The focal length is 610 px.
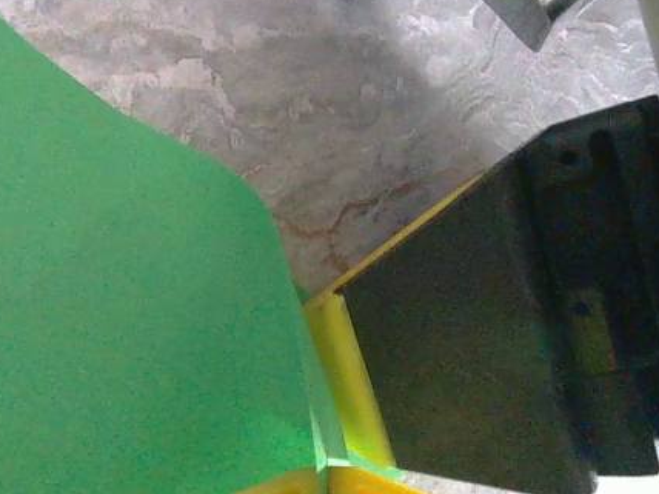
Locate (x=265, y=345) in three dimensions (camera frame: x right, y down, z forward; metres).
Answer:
(-0.015, 0.023, 0.141)

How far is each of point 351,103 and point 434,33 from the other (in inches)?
1.58

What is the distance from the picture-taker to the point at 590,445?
0.344 ft

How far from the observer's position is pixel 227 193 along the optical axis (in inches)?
5.48

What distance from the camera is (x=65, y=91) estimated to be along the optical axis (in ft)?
0.399

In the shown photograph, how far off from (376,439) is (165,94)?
0.282 feet

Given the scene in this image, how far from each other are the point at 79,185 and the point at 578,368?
10.0cm

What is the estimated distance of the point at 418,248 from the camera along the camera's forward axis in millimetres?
102

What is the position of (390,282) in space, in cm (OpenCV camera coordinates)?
(1.0, 0.6, 10.5)

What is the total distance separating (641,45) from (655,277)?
18.3 cm

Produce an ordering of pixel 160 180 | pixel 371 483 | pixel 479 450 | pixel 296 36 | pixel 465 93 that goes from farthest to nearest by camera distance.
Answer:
pixel 465 93
pixel 296 36
pixel 160 180
pixel 479 450
pixel 371 483

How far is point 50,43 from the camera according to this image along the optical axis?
4.79 inches

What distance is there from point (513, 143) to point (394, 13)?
2.26 inches

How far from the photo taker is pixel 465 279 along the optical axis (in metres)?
0.101

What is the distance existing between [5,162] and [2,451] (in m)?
0.054

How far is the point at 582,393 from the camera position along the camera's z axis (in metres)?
0.104

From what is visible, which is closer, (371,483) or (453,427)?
(371,483)

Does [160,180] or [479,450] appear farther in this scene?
[160,180]

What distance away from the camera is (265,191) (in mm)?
146

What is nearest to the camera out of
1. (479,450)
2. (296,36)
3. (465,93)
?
(479,450)

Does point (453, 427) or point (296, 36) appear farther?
point (296, 36)

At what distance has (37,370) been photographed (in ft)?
0.371

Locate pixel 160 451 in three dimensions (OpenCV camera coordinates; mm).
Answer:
(-36, 43, 125)
